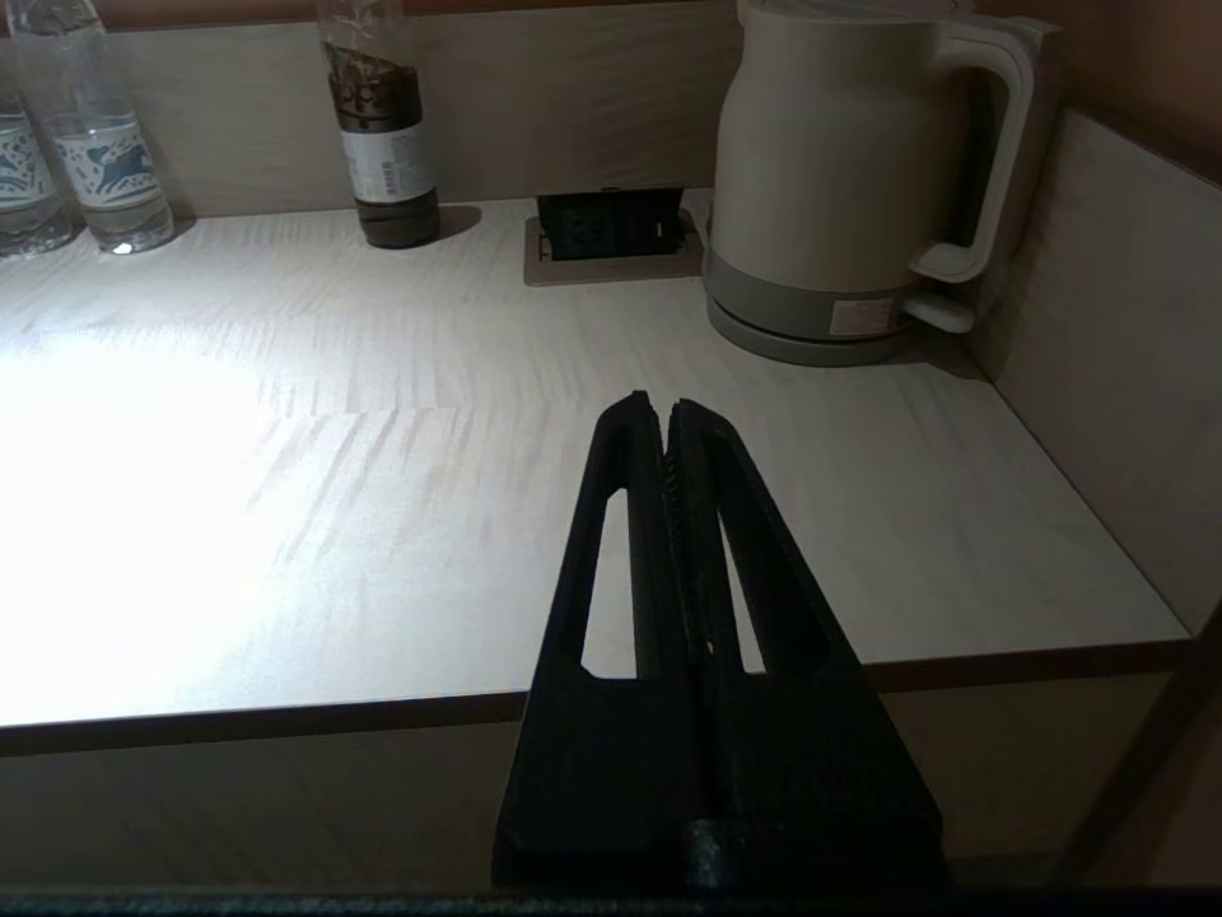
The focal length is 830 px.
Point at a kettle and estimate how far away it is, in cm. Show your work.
Position in the image: (836, 263)
Edge pixels: (717, 166), (1026, 200)
Size in the image = √((1026 − 717)² + (200 − 166)²) = 311 px
Actual size ≈ 16.8 cm
Distance = focal length × actual size ÷ size in the image = 830 × 16.8 ÷ 311 = 44.8 cm
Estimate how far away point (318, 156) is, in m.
0.696
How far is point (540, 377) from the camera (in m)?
0.499
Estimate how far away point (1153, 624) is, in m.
0.344
